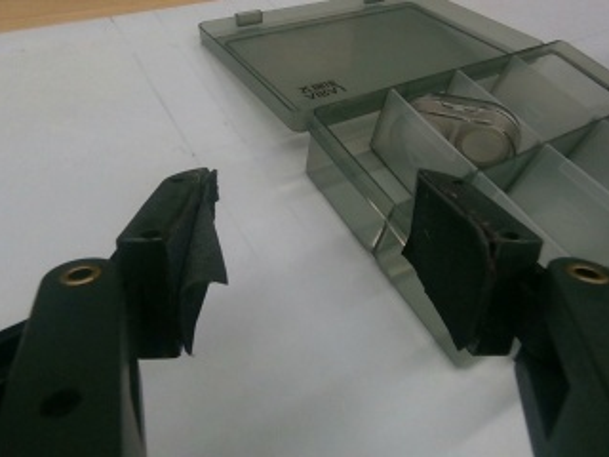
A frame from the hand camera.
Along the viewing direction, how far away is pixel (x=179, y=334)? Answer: 8.2 centimetres
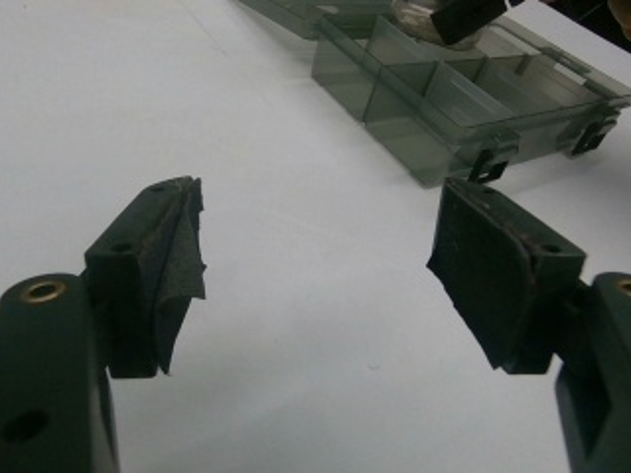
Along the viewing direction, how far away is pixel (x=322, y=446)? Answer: 13.7 centimetres
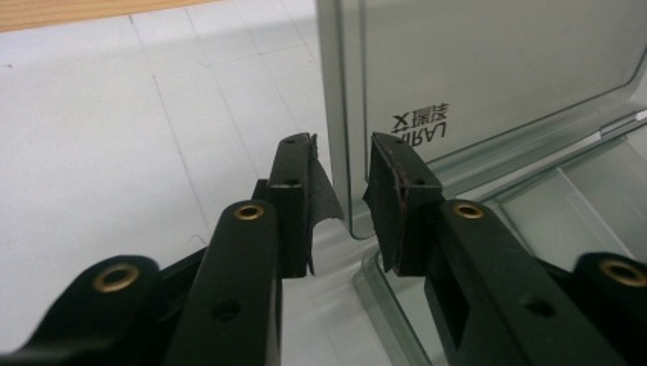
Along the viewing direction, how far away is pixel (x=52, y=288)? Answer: 13.0 centimetres
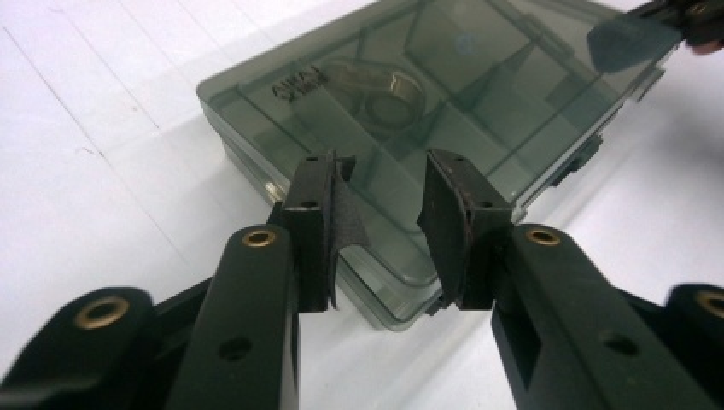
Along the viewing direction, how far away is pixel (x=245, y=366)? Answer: 4.9 centimetres
